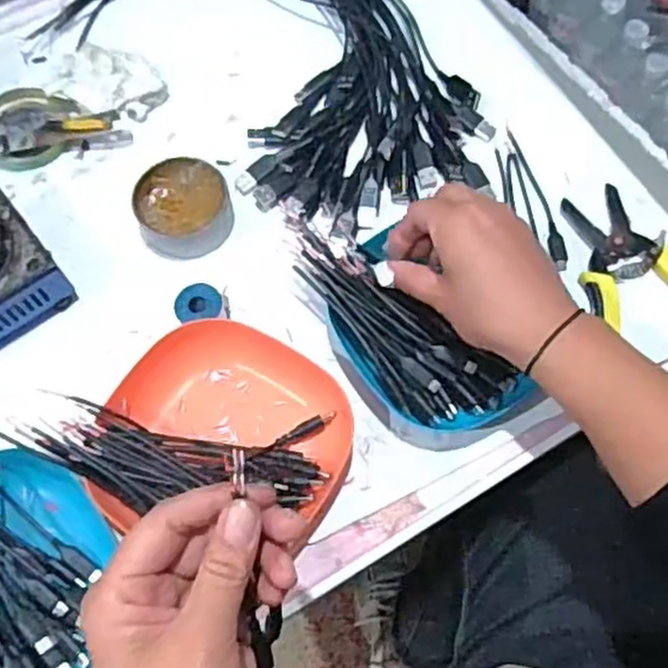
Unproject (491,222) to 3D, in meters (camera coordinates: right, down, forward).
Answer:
(0.087, -0.059, 0.393)

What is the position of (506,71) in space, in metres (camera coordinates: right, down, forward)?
(0.133, -0.198, 0.558)

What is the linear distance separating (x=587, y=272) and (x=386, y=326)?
0.145 meters

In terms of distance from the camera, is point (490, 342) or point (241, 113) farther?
point (241, 113)

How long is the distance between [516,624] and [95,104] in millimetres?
483

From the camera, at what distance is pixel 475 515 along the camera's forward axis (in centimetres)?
55.3

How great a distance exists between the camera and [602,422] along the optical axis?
0.370 metres

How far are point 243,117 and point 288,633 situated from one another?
0.607m

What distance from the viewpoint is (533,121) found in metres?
0.540

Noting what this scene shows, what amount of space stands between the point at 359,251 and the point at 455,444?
136 millimetres

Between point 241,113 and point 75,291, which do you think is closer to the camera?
point 75,291

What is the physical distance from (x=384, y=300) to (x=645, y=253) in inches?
7.33

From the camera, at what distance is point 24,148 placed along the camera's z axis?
1.797ft

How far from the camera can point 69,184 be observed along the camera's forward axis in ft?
1.758

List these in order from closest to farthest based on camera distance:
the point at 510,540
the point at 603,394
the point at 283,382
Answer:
1. the point at 603,394
2. the point at 283,382
3. the point at 510,540

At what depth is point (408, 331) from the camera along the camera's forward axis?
0.447 meters

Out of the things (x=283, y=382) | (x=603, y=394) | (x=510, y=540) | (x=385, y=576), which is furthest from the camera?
(x=385, y=576)

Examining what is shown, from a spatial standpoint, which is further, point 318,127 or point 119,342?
point 318,127

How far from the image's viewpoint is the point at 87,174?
0.539 meters

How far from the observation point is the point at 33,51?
1.903ft

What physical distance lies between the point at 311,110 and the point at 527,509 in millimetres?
333

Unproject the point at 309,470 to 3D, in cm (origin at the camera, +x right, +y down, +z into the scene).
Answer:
(-1.3, 8.1, 42.5)

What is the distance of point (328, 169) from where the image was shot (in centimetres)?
52.1
